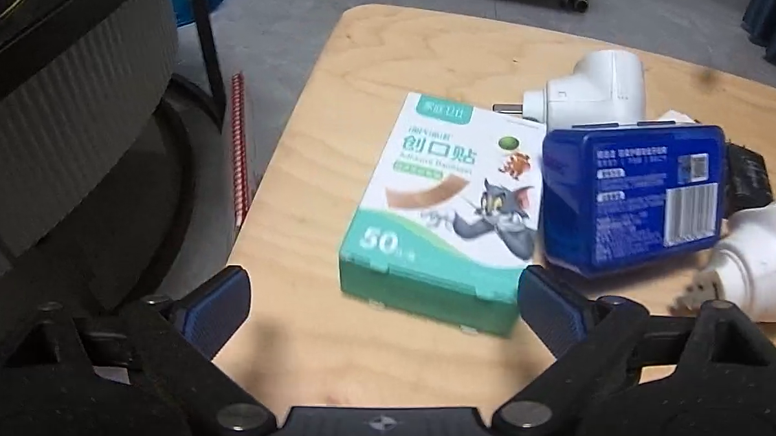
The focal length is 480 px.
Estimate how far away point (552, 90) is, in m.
0.225
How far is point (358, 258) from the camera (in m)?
0.165
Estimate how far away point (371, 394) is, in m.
0.156
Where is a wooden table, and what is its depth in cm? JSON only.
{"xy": [389, 57], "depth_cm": 30.4}
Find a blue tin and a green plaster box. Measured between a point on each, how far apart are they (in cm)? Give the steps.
Blue tin: at (631, 196), depth ≈ 17.1 cm
Green plaster box: at (441, 219), depth ≈ 17.6 cm
Gap across the image ≈ 7.6 cm
Depth gap = 17.6 - 17.1 = 0.5 cm
Total distance = sqrt(gap across the image^2 + depth gap^2) = sqrt(7.6^2 + 0.5^2) = 7.6 cm
